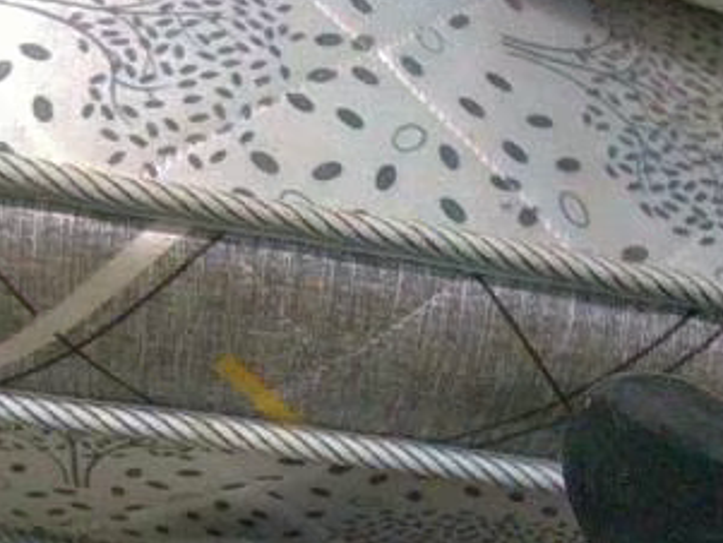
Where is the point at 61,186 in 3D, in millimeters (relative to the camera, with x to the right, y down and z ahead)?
(-77, -22, 244)

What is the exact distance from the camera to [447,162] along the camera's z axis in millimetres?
284

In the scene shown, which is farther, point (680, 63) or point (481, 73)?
point (680, 63)

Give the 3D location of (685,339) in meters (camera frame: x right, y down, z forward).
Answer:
(0.088, 0.020, 0.283)

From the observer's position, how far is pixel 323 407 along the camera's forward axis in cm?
28.3

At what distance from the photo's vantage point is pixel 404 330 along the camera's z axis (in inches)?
10.58

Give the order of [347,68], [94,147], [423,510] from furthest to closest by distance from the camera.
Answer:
[423,510]
[347,68]
[94,147]

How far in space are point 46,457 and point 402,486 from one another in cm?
11.8

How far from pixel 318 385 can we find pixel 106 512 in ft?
0.40

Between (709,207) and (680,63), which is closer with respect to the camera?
(709,207)

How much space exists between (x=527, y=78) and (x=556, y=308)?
78 mm

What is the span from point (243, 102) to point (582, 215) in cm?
10.1

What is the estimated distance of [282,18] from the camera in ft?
0.98

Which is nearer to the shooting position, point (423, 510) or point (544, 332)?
point (544, 332)

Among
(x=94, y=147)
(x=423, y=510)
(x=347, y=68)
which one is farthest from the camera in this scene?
(x=423, y=510)

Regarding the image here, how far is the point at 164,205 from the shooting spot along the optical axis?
0.25 m

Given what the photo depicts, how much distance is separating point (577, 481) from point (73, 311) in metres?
0.18

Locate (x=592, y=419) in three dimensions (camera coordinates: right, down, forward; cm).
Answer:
(2.3, 1.5, 10.3)

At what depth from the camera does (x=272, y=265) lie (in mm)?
258

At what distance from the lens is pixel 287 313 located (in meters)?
0.26

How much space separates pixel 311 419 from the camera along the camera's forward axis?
286mm

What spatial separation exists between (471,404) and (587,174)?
75 millimetres

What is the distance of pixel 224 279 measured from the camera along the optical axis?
25.6 centimetres
